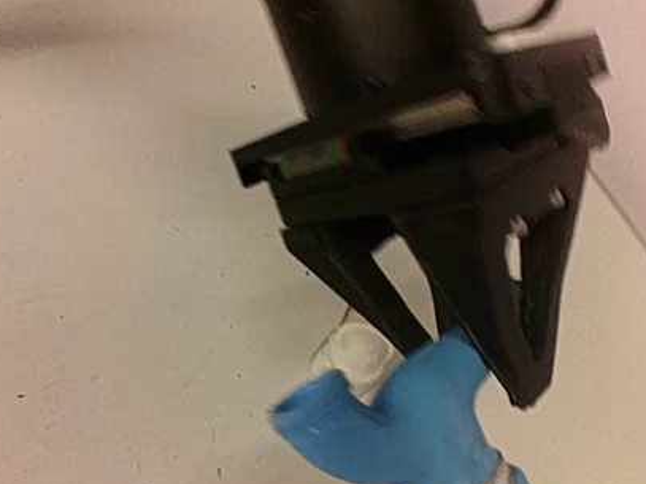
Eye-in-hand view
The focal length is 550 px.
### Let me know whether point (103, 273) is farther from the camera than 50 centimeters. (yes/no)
No.

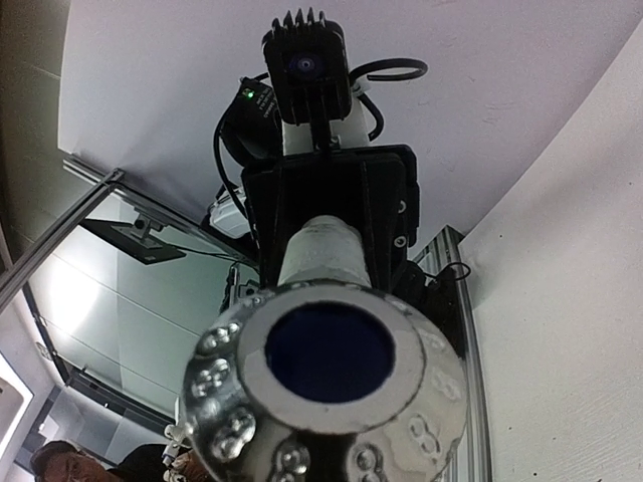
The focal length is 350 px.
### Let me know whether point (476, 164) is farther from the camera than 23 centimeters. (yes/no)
Yes.

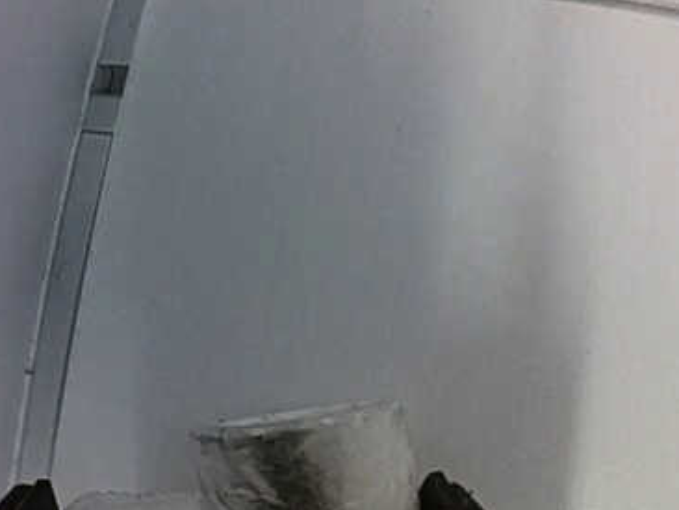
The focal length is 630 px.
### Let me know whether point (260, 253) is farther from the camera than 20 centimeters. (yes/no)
No.

